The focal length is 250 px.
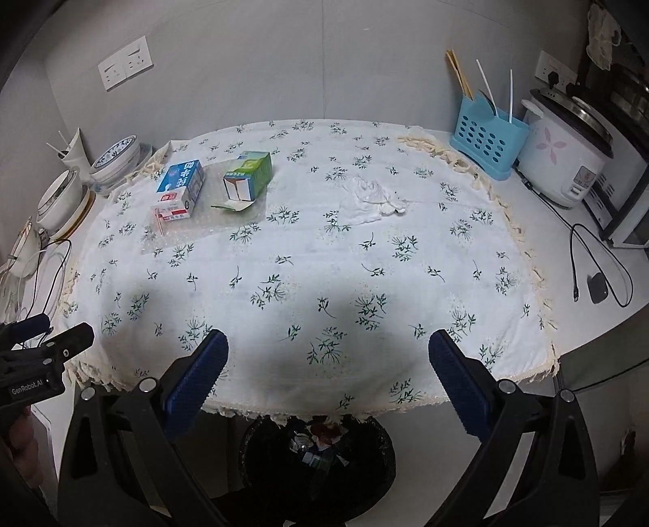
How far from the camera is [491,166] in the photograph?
1.364ft

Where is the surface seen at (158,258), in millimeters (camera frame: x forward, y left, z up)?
(317, 262, 10)

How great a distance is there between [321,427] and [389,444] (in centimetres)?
26.0

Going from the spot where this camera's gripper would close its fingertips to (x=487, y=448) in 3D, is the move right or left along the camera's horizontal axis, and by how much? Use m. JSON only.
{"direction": "right", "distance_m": 0.038}

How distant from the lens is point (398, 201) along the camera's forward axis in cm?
34.3

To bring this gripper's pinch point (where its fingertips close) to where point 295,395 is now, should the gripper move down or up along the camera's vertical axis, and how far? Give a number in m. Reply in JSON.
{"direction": "down", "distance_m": 0.094}

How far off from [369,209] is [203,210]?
0.27 m

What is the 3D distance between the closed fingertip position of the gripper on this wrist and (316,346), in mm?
134

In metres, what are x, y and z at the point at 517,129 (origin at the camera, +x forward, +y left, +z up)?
(0.314, -0.345, 0.249)

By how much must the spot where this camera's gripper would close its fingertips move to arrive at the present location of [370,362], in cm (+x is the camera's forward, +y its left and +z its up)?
(11.4, -4.0, -6.5)

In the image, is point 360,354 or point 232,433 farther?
point 232,433

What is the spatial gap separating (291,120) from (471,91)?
41.2 centimetres

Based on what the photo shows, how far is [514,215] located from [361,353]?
377 mm

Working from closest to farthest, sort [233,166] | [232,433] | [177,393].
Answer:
[177,393], [233,166], [232,433]

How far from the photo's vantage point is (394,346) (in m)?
0.25

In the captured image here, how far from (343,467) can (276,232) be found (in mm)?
570

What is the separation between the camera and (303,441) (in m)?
0.53

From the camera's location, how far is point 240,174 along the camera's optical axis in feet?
1.08

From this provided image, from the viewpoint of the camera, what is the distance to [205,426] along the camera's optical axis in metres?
0.64

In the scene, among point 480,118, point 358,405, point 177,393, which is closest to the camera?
point 177,393

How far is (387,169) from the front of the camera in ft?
1.36

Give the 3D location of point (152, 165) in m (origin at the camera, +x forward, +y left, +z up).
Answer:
(0.424, 0.398, 0.221)

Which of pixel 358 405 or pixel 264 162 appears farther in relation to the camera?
pixel 264 162

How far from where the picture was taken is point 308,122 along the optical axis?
499 mm

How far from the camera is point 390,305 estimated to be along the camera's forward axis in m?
0.28

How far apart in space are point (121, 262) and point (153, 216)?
0.337 ft

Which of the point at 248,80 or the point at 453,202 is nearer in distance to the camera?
the point at 453,202
